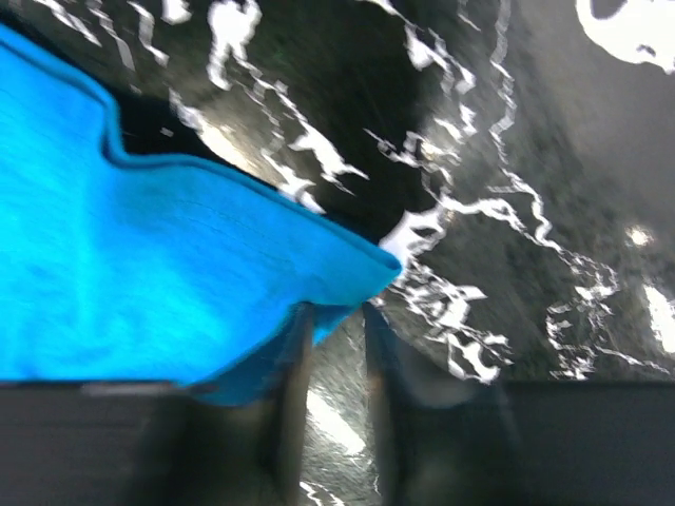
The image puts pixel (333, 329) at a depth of 15.7cm.
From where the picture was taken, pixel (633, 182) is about 12.1cm away.
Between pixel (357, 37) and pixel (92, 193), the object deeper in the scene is pixel (92, 193).
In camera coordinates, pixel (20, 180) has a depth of 12.7cm.
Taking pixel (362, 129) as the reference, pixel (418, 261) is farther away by 2.4cm.
